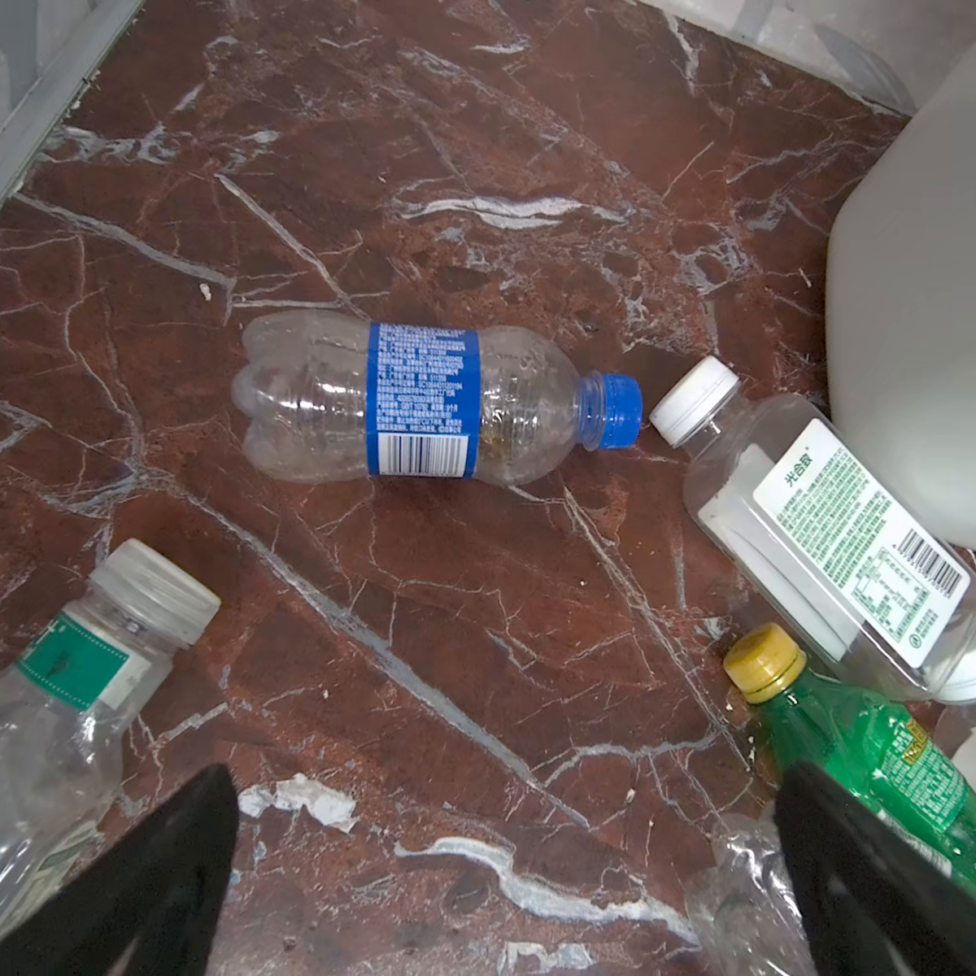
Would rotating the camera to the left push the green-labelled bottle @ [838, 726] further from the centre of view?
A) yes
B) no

A) yes

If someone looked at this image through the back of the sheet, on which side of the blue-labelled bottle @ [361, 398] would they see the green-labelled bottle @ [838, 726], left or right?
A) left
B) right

A) left

